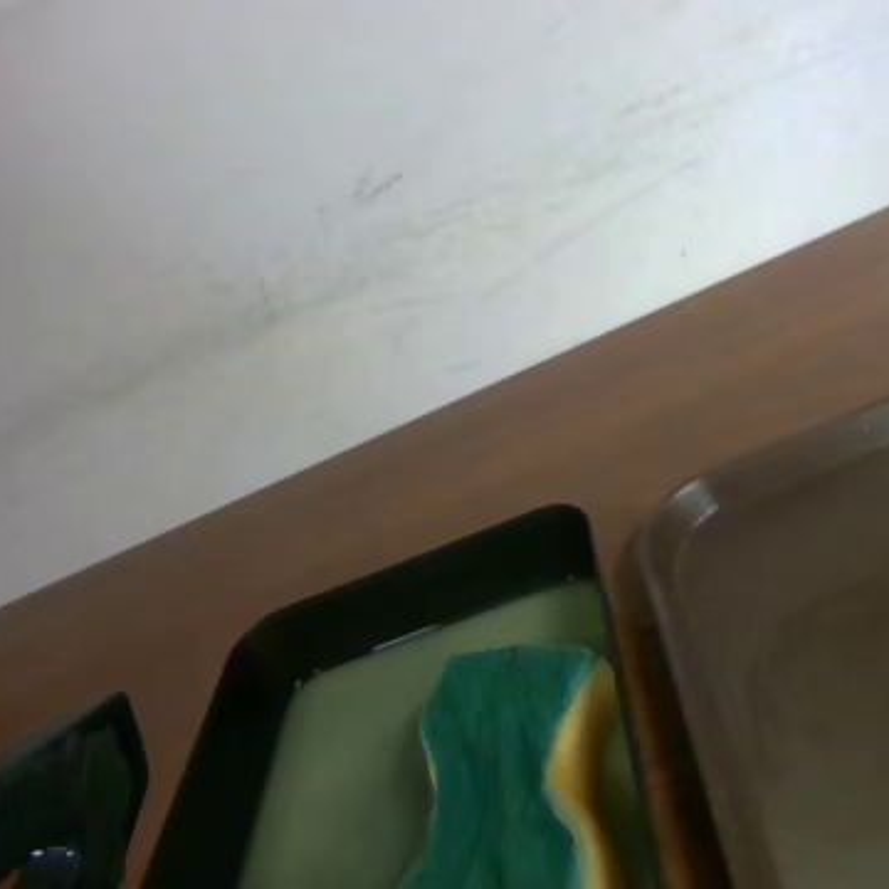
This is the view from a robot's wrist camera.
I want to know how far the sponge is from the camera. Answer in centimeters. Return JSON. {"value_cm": 29.2}
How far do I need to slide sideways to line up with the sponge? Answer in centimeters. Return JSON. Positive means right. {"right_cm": -0.7}
